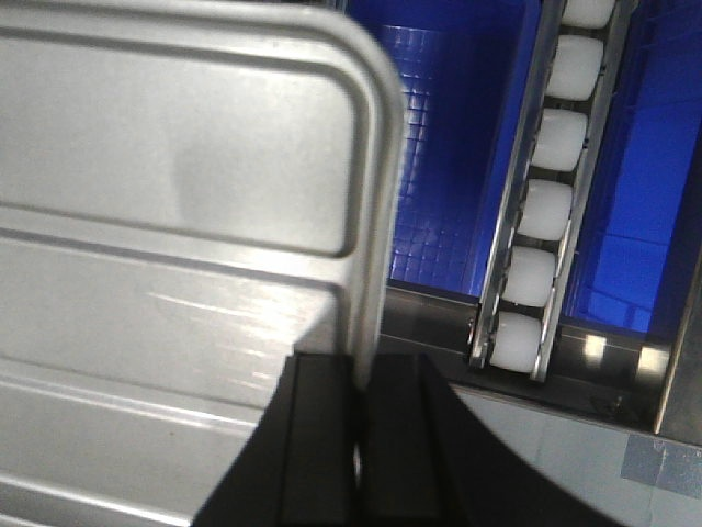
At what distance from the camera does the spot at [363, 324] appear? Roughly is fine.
Roughly 0.11 metres from the viewpoint.
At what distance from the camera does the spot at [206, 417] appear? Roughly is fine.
Roughly 0.14 metres from the viewpoint.
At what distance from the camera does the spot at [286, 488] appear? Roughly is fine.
Roughly 0.07 metres from the viewpoint.
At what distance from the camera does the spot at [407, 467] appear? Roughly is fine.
Roughly 0.08 metres from the viewpoint.
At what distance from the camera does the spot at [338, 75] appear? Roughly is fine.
Roughly 0.11 metres from the viewpoint.
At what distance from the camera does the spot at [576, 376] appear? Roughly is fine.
Roughly 0.29 metres from the viewpoint.
